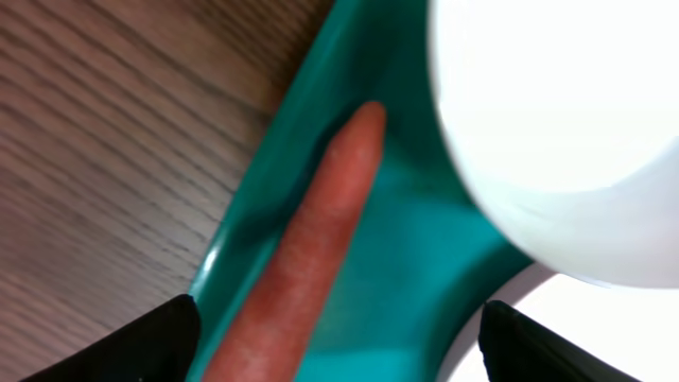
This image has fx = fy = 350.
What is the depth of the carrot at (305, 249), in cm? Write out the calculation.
Real size ≈ 2.1 cm
Opposite edges: (283, 237), (338, 268)
Size in the image = √((338 − 283)² + (268 − 237)²) = 63 px
Distance from the camera = focal length × real size / size in the image = 350 × 2.1 / 63 = 11.7 cm
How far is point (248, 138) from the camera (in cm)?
11.7
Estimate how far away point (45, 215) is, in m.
0.124
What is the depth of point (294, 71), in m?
0.111
